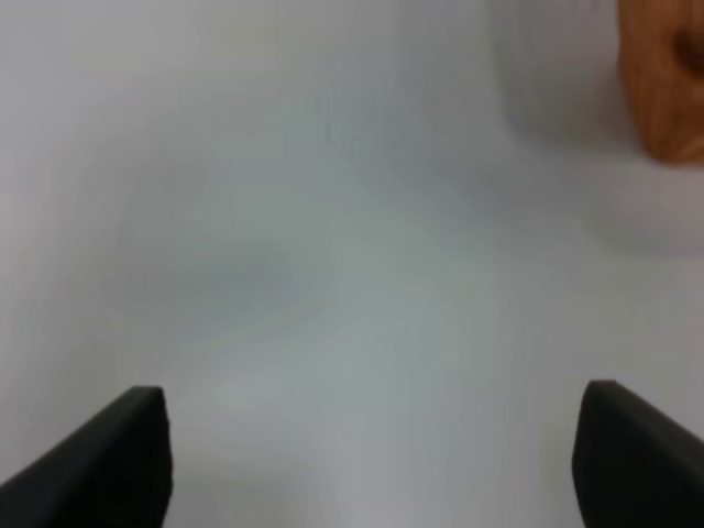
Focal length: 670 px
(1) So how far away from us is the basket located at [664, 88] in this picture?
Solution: 414 mm
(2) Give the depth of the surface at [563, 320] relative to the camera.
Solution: 409 mm
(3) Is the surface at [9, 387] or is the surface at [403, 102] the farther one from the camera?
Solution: the surface at [403, 102]
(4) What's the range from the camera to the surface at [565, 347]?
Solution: 400 mm
